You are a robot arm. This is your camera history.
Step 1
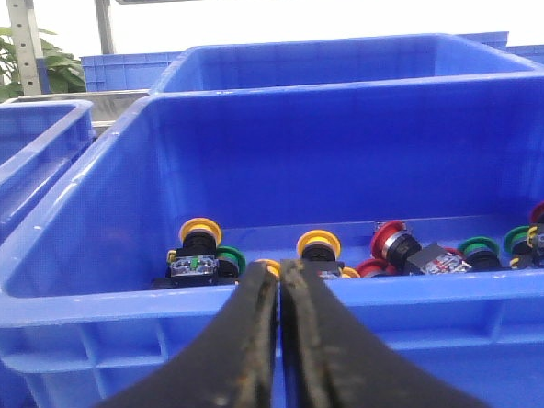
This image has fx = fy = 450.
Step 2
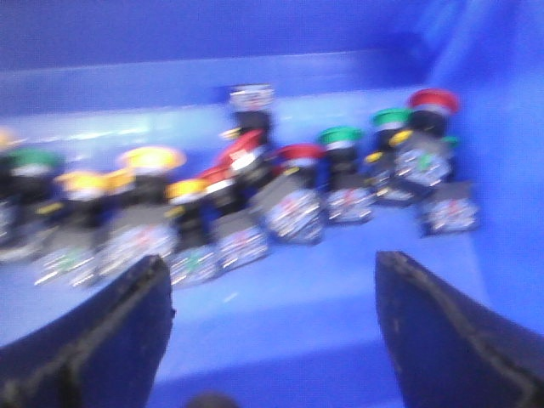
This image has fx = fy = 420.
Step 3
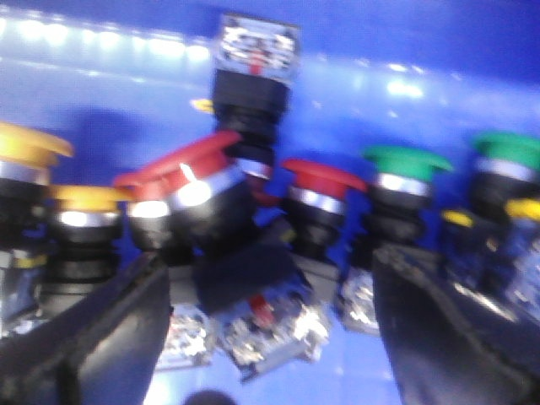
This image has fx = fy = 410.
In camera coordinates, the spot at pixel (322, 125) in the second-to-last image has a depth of 36.9 cm.
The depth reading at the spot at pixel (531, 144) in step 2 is 27.5 cm.
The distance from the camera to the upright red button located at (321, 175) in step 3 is 16.6 cm.
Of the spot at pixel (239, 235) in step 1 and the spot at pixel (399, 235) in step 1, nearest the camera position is the spot at pixel (399, 235) in step 1.
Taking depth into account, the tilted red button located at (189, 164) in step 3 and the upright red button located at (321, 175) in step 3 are 5.5 cm apart.
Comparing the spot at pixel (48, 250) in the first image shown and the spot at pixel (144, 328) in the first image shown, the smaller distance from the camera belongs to the spot at pixel (144, 328) in the first image shown.
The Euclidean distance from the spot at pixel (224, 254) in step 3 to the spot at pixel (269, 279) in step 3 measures 1.8 cm.
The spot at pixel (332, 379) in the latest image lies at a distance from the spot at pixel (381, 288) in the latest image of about 10.5 cm.
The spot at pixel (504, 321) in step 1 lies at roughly 18.7 cm from the camera.
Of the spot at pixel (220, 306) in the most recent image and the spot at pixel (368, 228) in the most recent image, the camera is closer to the spot at pixel (220, 306) in the most recent image.
